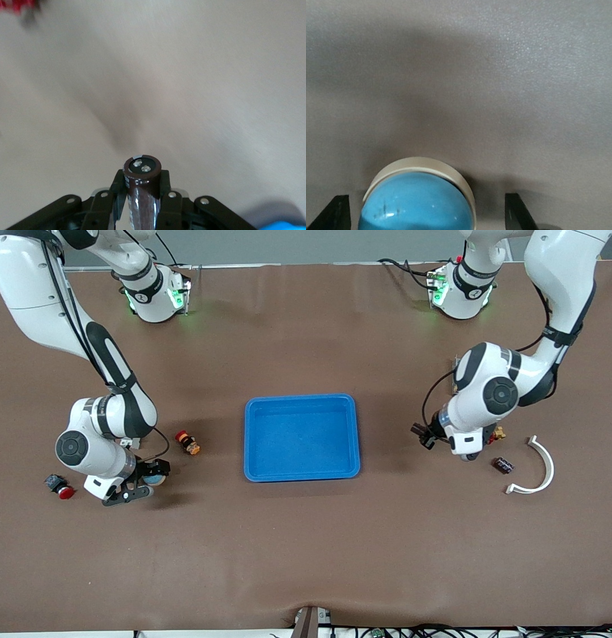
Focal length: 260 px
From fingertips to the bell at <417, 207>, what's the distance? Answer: 4 cm
